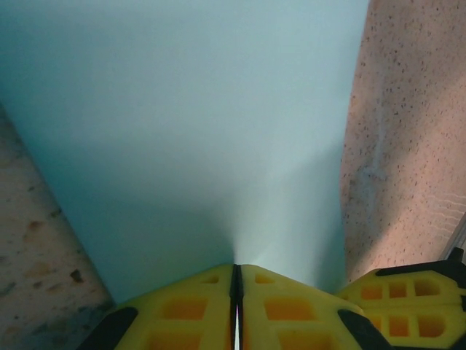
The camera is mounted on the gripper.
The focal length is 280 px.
[request] Which direction and how far sideways to align the fingertips with the paper at (189, 124) in millimeters? No need to be exact. Leave out the unit. Count right as positive.
[reply] -12
[request] Measure how far the paper at (189, 124) sits above or below the gripper's centerline in the wrist view. Measure in millimeters. No need to be exact. Leave out the unit. Use signs: + is down.
[reply] -52
